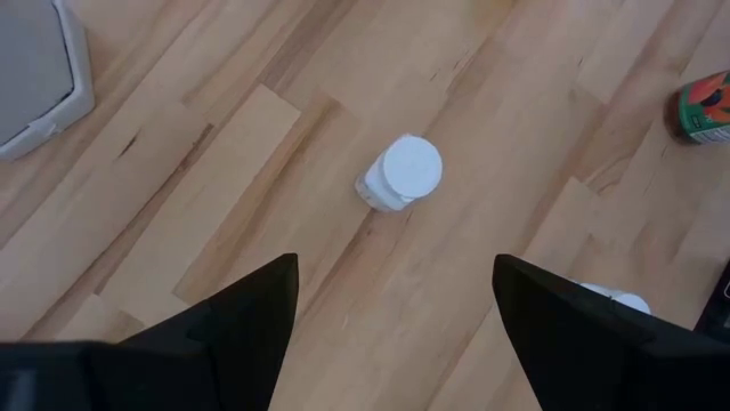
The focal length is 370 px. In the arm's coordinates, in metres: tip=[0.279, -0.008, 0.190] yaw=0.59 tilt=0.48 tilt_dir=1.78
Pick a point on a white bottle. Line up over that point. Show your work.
White bottle: pixel (402, 177)
Where the gripper would land: (334, 256)
Offset right in the image ≈ 0.033 m
Offset up in the image ≈ 0.051 m
Image right, in the arm's axes = (cos(yaw), sin(yaw)) = (cos(0.59), sin(0.59)) = (0.831, 0.556)
Image up, in the arm's axes = (-sin(yaw), cos(yaw)) = (-0.556, 0.831)
Move = offset right · image right + offset up · image up = 0.033 · (0.831, 0.556) + 0.051 · (-0.556, 0.831) = (-0.001, 0.061) m
Target = tip + move = (0.279, -0.008) + (-0.001, 0.061) = (0.278, 0.053) m
Length of the move = √((-0.001)² + 0.061²) = 0.061 m
Lined up to begin with (within 0.02 m)? 0.061 ≥ 0.02, so no
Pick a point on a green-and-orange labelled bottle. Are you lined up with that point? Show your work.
Green-and-orange labelled bottle: pixel (698, 104)
Where the gripper would land: (334, 256)
Offset right in the image ≈ 0.326 m
Offset up in the image ≈ 0.135 m
Image right, in the arm's axes = (cos(yaw), sin(yaw)) = (cos(0.59), sin(0.59)) = (0.831, 0.556)
Image up, in the arm's axes = (-sin(yaw), cos(yaw)) = (-0.556, 0.831)
Move = offset right · image right + offset up · image up = 0.326 · (0.831, 0.556) + 0.135 · (-0.556, 0.831) = (0.196, 0.293) m
Target = tip + move = (0.279, -0.008) + (0.196, 0.293) = (0.475, 0.285) m
Length of the move = √(0.196² + 0.293²) = 0.353 m
Lined up (within 0.02 m)? 0.353 ≥ 0.02, so no
